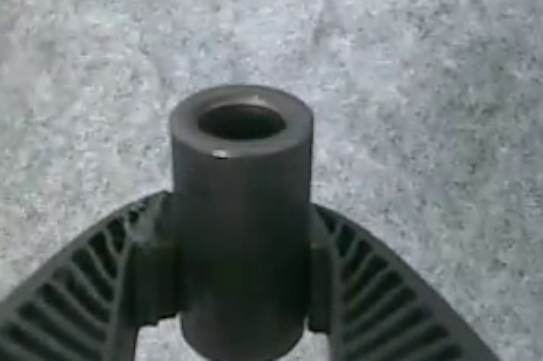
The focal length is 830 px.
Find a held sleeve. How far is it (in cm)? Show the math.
Location: (239, 176)
Opposite edges: (175, 225), (308, 225)
Size in the image = 308 − 175 = 133 px
True size ≈ 1.9 cm
Distance = focal length × true size / size in the image = 830 × 1.9 / 133 = 11.9 cm
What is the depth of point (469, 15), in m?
0.24
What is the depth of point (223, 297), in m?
0.12
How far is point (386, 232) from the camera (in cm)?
22.5
